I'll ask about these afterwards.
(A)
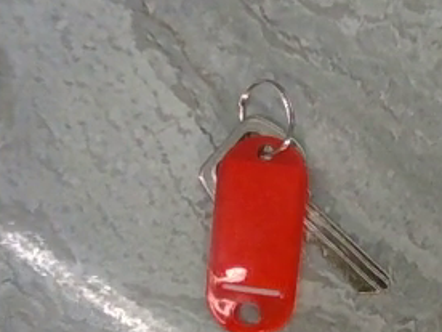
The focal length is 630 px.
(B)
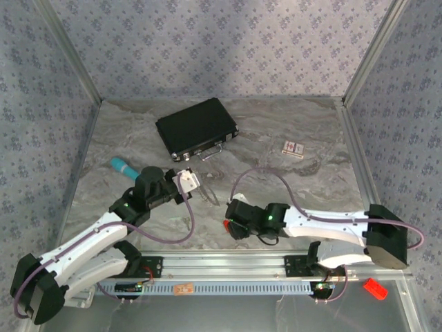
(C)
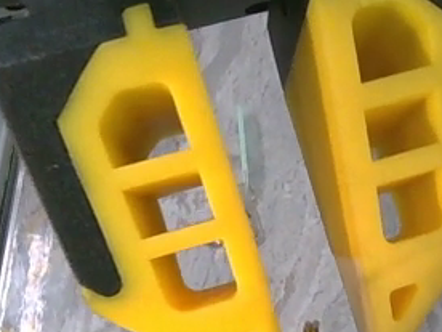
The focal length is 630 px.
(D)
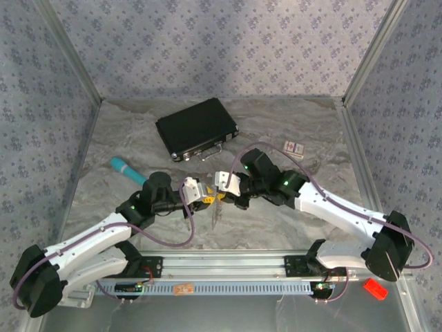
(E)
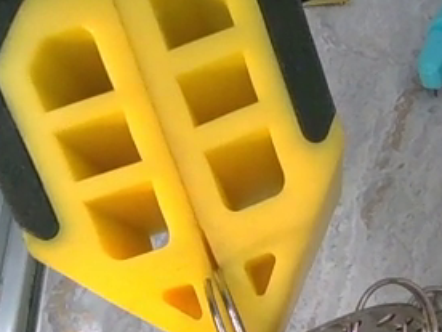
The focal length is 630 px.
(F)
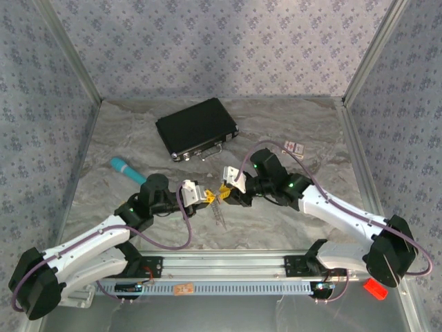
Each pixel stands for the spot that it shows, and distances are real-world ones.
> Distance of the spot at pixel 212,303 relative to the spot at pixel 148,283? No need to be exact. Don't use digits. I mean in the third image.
one centimetre
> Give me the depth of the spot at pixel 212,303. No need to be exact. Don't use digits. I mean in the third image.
nine centimetres
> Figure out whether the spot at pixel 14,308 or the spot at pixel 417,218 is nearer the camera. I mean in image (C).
the spot at pixel 417,218
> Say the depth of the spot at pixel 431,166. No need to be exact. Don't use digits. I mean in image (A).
fourteen centimetres
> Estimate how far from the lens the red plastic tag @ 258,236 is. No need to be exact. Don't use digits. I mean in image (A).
fifteen centimetres
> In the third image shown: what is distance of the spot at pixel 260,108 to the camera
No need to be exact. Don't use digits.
thirty-four centimetres
